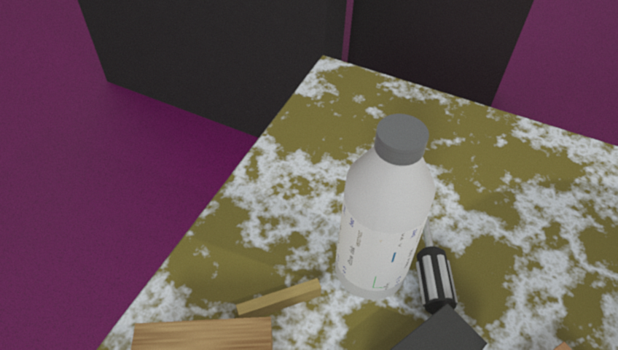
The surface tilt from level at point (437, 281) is 7 degrees.
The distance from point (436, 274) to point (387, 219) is 9.8 cm.
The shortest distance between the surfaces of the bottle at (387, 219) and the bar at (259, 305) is 1.9 cm.
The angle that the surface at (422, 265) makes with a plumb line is 23 degrees.
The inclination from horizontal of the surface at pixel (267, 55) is 90 degrees.
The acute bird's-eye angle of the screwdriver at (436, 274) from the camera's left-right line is 90 degrees.
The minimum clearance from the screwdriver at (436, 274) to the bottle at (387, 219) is 0.6 cm.
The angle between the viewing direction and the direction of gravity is 40 degrees.
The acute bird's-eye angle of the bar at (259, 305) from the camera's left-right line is 21 degrees.
